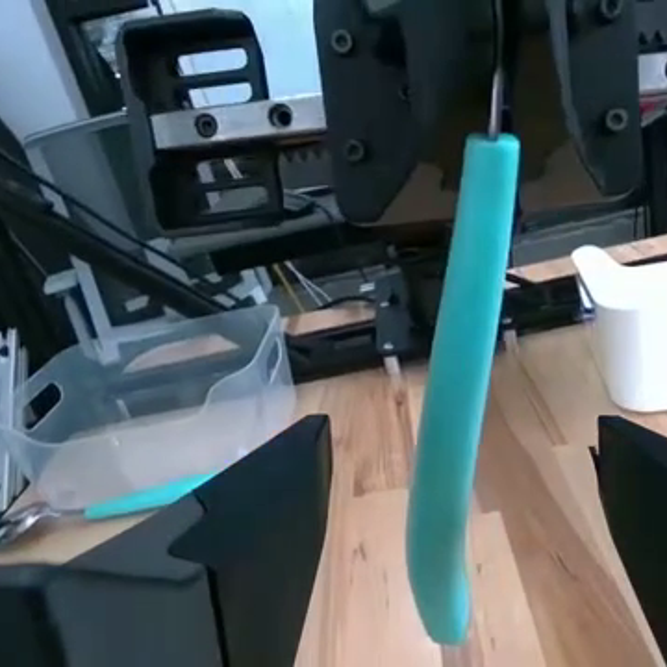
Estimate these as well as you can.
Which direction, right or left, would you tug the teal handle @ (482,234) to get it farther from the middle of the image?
Right
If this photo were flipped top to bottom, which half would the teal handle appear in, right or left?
Right
